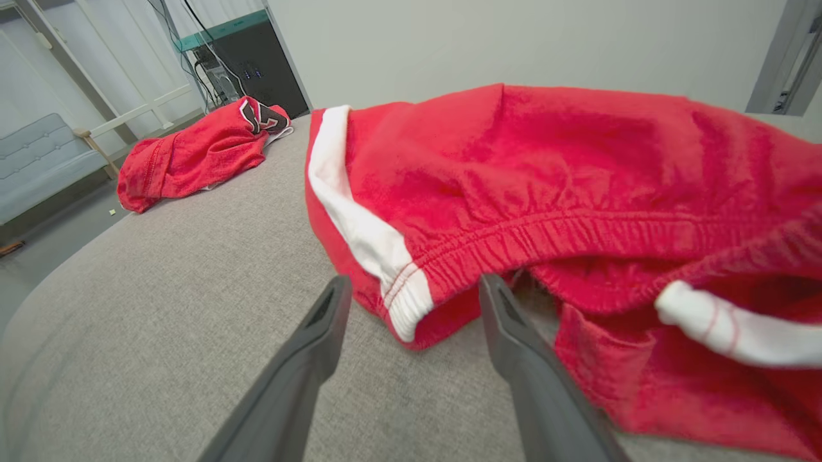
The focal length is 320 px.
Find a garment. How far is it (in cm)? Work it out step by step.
Location: (175, 164)
Edges: (117, 188), (287, 116)
Size in pixels = sqrt((287 - 117)^2 + (188 - 116)^2) = 185 px
True size: about 21.1 cm
Depth = focal length * true size / size in pixels = 320 * 21.1 / 185 = 36.5 cm
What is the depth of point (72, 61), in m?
1.755
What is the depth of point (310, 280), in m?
0.180
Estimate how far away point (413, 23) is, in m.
0.614
